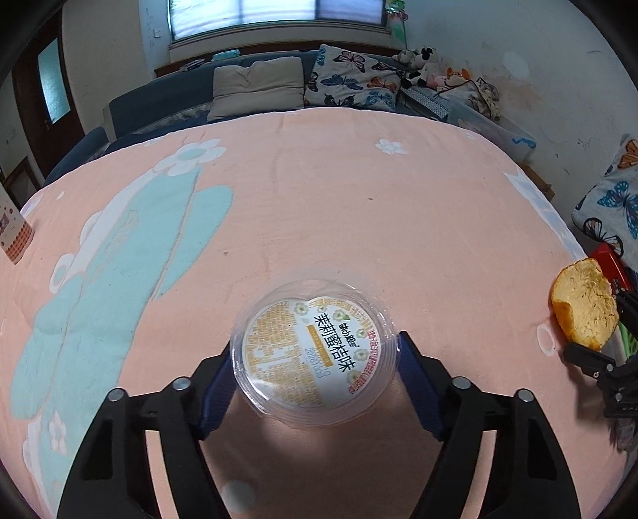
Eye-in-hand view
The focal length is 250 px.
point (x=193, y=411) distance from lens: 6.2 cm
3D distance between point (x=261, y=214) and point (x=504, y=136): 106.2 cm
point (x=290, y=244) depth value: 17.2 cm
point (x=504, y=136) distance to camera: 66.9 cm
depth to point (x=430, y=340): 13.1 cm
